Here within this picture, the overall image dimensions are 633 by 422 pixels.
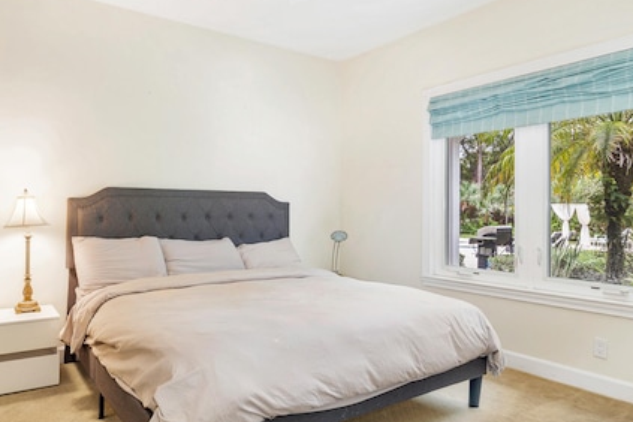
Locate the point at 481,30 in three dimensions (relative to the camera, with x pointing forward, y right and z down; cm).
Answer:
(368, 122, -136)

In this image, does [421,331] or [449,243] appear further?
[449,243]

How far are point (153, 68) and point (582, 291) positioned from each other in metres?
3.44

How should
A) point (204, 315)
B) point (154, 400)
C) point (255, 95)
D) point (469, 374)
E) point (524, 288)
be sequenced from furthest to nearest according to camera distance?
point (255, 95)
point (524, 288)
point (469, 374)
point (204, 315)
point (154, 400)

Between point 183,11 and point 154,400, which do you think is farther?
point 183,11

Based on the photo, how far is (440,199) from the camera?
13.2ft

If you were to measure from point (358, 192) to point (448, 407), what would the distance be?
2.36 m

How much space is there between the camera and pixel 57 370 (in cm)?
268

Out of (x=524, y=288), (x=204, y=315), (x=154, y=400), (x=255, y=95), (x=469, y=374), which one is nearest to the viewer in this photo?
(x=154, y=400)

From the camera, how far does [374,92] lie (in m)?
4.49

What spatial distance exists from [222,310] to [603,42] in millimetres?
2785

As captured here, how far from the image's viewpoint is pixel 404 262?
4.19m

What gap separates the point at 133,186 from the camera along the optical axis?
11.4 feet

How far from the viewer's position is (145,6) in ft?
11.2

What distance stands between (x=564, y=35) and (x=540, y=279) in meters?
1.62

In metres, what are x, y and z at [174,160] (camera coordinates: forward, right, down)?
(3.71, -1.18, -0.41)

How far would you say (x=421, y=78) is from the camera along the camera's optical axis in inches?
161

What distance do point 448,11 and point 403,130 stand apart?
3.27ft

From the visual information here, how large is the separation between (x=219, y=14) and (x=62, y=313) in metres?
2.55

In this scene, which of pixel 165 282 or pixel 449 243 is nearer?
pixel 165 282

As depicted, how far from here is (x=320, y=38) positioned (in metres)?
4.17

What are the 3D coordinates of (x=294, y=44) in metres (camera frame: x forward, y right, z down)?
(4.30, -0.22, -1.54)

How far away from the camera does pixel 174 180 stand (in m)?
3.70
